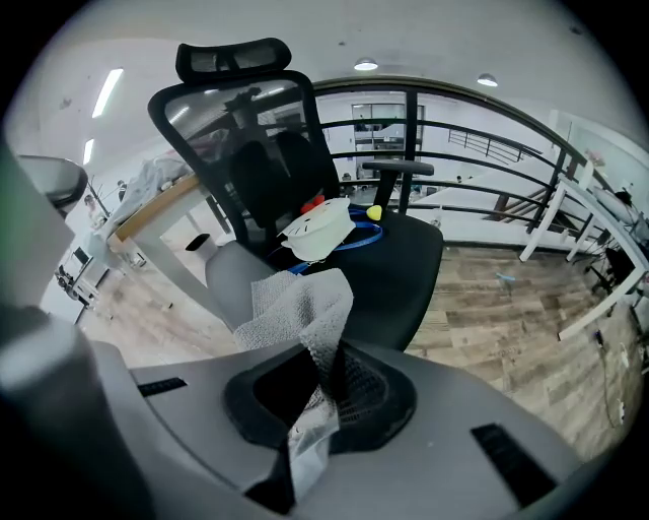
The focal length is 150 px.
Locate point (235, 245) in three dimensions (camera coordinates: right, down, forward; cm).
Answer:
(-13.8, -2.6, 21.5)

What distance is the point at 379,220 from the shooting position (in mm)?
505

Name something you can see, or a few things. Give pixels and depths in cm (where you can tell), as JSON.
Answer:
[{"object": "cloth", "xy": [299, 306]}, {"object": "office chair", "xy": [400, 259], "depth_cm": 39.1}, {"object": "ceiling strips", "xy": [105, 90]}]

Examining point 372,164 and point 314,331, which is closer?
point 314,331

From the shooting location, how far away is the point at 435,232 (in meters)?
0.44

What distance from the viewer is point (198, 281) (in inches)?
13.16

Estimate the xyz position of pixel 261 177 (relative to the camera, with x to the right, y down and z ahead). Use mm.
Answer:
(-181, -237, 379)

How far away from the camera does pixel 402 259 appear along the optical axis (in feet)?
1.28

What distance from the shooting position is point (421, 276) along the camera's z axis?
0.35m

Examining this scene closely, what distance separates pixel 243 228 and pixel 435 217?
117.0cm

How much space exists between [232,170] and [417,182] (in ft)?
3.24

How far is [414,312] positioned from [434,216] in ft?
3.17

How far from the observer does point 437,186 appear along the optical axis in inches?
31.90

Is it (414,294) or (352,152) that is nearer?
(414,294)

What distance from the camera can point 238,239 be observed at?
1.220 feet

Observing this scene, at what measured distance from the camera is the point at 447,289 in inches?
29.79

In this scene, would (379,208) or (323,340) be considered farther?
(379,208)

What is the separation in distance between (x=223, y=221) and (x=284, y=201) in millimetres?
1241
